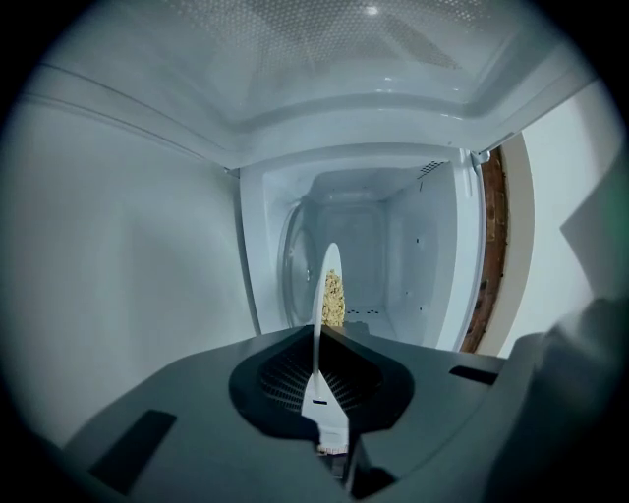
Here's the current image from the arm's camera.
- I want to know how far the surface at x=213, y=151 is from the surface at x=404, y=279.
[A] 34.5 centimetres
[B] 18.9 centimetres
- A
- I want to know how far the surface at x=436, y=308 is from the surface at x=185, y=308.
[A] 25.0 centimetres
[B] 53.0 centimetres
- A
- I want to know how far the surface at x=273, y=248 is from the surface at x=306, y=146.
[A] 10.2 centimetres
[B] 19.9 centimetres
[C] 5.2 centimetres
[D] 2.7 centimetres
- A
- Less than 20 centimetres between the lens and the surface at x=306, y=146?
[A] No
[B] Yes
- B
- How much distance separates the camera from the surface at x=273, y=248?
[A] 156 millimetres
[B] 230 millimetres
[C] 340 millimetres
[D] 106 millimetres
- A
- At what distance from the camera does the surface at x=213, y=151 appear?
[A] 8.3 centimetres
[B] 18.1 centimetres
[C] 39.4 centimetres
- A
